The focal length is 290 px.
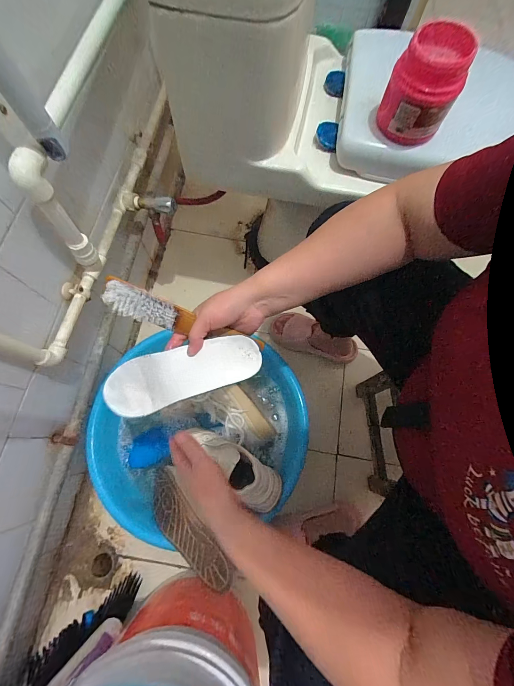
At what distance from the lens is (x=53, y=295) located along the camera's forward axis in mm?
512

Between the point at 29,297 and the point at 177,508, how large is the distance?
0.441 meters

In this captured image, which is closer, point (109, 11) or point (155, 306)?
point (155, 306)

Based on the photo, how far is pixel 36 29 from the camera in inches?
32.76

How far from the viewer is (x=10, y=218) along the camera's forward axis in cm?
41.0

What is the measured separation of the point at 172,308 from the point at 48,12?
103.4cm

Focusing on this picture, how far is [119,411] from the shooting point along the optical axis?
413 mm

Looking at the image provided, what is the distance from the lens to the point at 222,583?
462mm

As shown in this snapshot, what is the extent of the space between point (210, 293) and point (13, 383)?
583 millimetres

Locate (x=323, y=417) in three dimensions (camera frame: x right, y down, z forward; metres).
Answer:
(0.183, 0.204, 0.802)

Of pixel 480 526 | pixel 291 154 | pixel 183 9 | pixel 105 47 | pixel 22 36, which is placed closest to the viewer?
pixel 480 526

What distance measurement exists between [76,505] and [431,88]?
1053 mm

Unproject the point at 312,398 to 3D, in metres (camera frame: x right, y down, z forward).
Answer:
(0.156, 0.155, 0.818)

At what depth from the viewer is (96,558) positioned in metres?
0.668

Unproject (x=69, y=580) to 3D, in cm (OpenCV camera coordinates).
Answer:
(-42.0, 53.0, 65.4)

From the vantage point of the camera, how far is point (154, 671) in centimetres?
35.0

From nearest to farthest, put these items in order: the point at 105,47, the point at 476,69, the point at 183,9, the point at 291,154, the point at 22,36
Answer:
1. the point at 183,9
2. the point at 476,69
3. the point at 291,154
4. the point at 105,47
5. the point at 22,36

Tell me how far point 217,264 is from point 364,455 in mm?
711

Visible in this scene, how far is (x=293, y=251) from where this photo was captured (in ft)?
1.173

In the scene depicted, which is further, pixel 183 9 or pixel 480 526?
pixel 183 9

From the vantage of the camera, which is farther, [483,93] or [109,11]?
[109,11]

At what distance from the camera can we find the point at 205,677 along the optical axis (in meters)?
0.356

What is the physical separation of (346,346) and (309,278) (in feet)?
1.414
